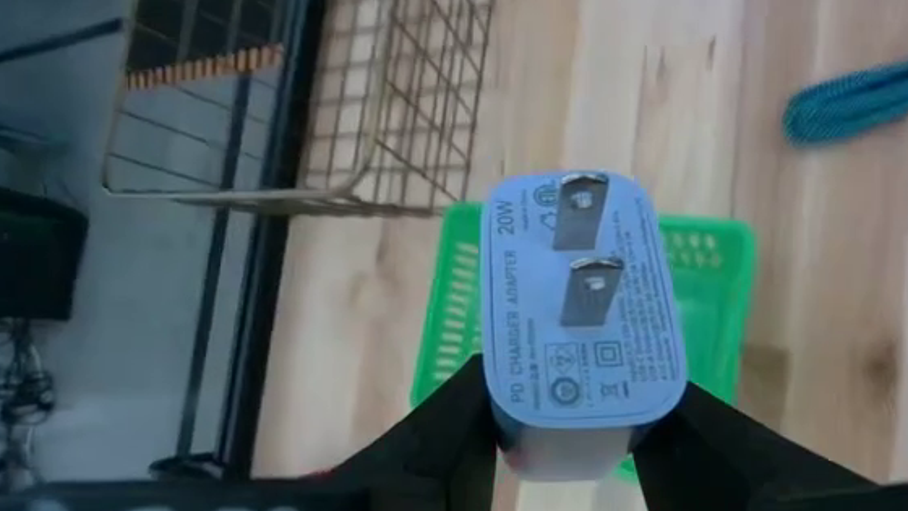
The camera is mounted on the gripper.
[request] Along the approach axis only, how far from the fingertips to the green basket located at (710,252)?
[reply] 0.135 meters
[request] How far is the light-blue charger block located at (578,310) from where the fingertips are?
[reply] 0.038 meters
[request] Left or right: where is the green basket located at (710,252) relative to the jaws?
[reply] Right
